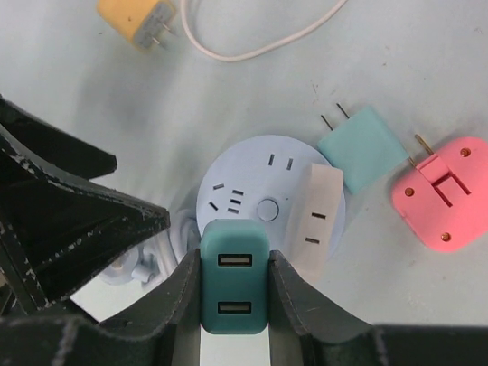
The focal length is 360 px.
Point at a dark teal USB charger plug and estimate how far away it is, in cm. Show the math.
Position in the image: (234, 293)
Opposite edges: (234, 220), (234, 333)
Span in pixels = 333 - 220 = 113 px
True span ≈ 4.3 cm
Distance = focal length × true span / span in pixels = 360 × 4.3 / 113 = 13.7 cm
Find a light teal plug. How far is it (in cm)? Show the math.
Position in the image: (361, 149)
Opposite edges: (343, 122), (381, 176)
Span in pixels = √((381 - 343)² + (176 - 122)²) = 66 px
True span ≈ 4.1 cm
Distance = focal length × true span / span in pixels = 360 × 4.1 / 66 = 22.4 cm
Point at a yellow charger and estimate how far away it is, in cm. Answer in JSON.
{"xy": [137, 20], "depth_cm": 25.8}
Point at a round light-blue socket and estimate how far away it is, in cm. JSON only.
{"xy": [249, 185], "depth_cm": 23.7}
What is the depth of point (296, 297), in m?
0.094
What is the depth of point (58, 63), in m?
0.309
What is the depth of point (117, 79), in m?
0.294
